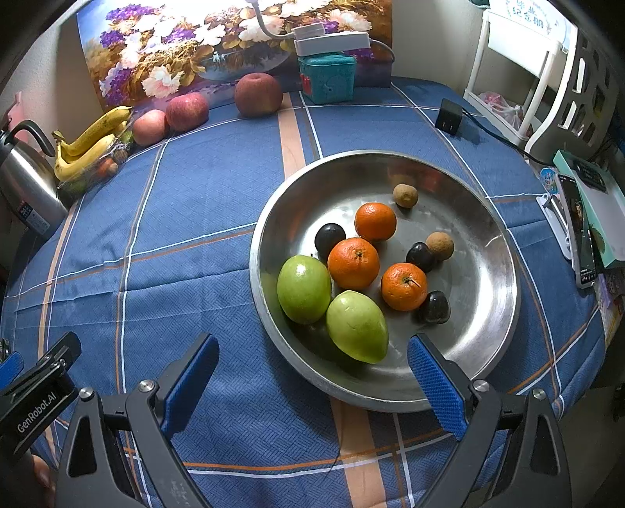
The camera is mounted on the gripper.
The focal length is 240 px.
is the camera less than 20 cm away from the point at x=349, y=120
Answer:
No.
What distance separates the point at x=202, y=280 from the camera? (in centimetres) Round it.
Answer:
Looks like 20 cm.
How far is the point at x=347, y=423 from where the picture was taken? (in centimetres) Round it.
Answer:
It's 14 cm away.
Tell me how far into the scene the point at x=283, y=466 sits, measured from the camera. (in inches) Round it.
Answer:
Close to 5 in.
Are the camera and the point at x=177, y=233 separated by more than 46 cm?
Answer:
No.
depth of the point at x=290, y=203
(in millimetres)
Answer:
Depth: 204 mm.
